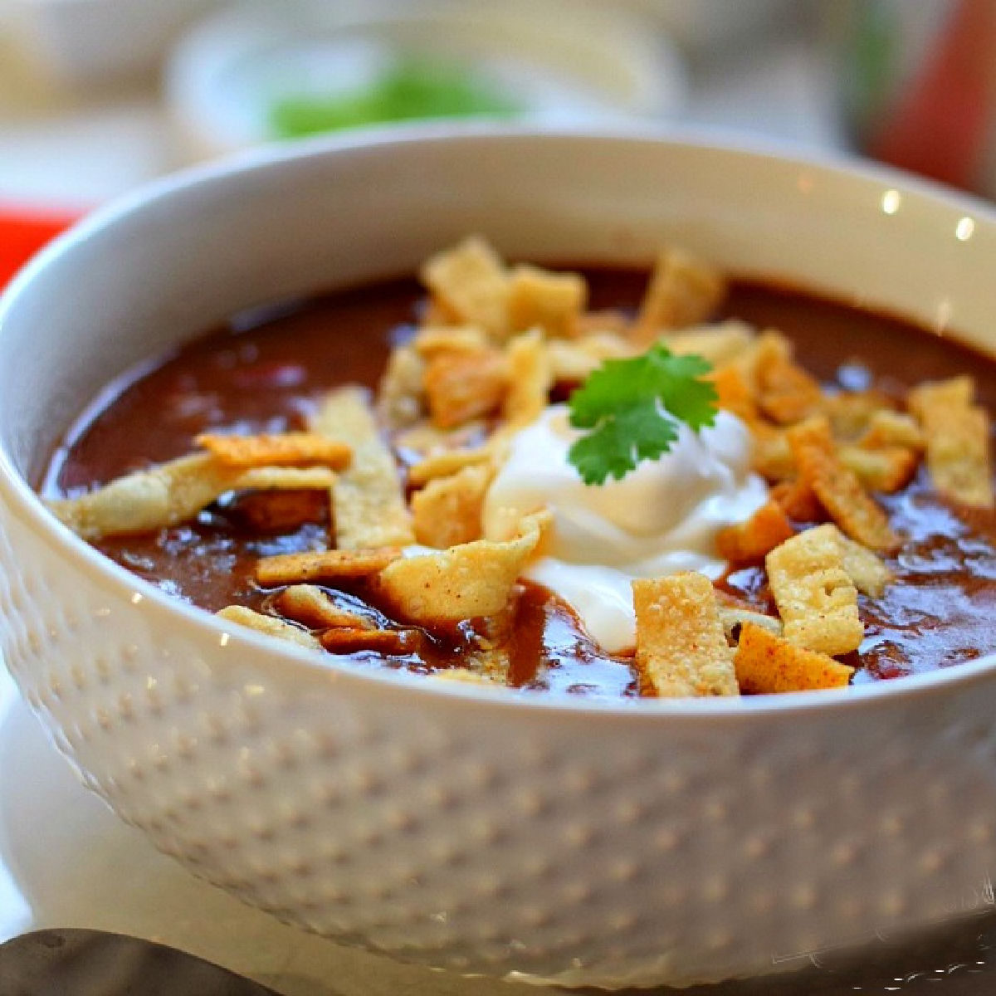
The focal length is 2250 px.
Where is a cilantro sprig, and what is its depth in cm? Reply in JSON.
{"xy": [637, 412], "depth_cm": 32.0}
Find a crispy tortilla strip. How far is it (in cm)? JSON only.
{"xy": [171, 495], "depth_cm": 31.1}
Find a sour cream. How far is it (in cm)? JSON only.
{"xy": [623, 516], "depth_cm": 31.1}
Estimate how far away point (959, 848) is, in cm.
25.1
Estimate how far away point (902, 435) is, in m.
0.342
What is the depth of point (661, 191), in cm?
39.6
